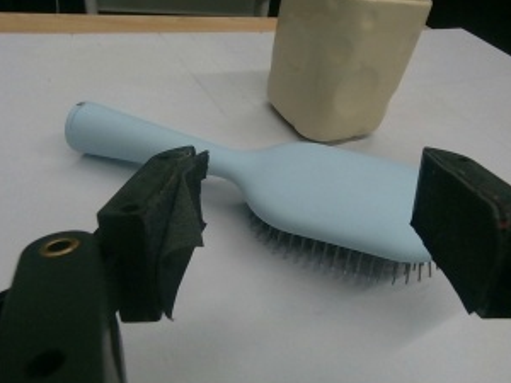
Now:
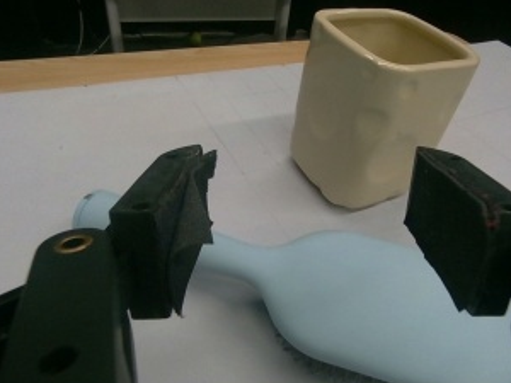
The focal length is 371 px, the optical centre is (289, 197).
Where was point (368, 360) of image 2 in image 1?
[331, 229]
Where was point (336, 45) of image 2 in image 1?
out of view
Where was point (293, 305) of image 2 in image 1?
[267, 189]
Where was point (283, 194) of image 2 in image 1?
[259, 129]
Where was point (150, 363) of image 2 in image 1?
hidden
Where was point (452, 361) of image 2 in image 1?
[401, 229]
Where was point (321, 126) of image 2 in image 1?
[294, 62]
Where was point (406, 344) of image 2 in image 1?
[363, 217]
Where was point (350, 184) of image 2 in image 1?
[319, 115]
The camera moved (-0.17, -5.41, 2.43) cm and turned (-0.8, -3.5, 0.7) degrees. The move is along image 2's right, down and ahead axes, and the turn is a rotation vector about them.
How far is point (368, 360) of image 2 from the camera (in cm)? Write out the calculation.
Same point in image 1: (331, 229)
Lens distortion: small
Without the rotation = (331, 229) rotated by (0.8, 3.5, -0.7) degrees = (354, 223)
Parallax in y = 223 - 360 = -137 px
Pixels from centre = 223 - 197 = 26 px
Depth = (focal length * move down - pixels from centre * move ahead) / parallax = (371 * (-5.41) - 26 * 2.43) / (-137) = (-2007.11 - 63.18) / (-137) = -2070.29 / (-137) = 15.1 cm
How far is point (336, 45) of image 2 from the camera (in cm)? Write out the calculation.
Same point in image 1: out of view, so can't triangulate
Estimated depth ≈ 20.4 cm
